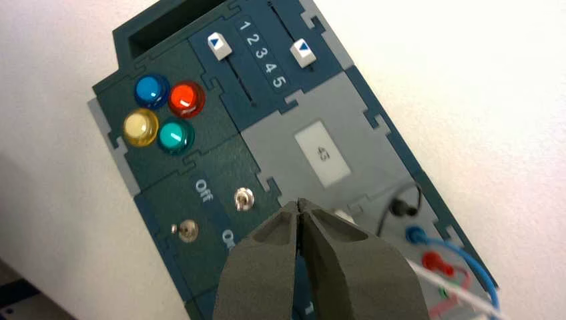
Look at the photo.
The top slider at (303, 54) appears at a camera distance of 21.8 centimeters.
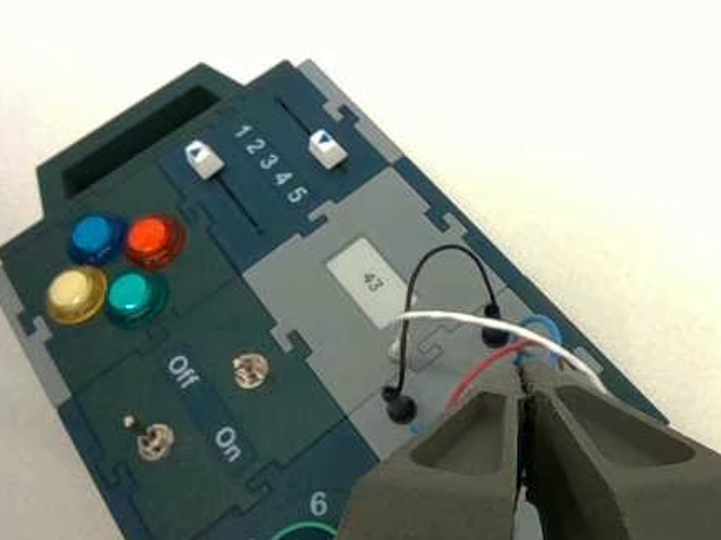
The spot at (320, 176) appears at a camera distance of 39.6 centimeters.
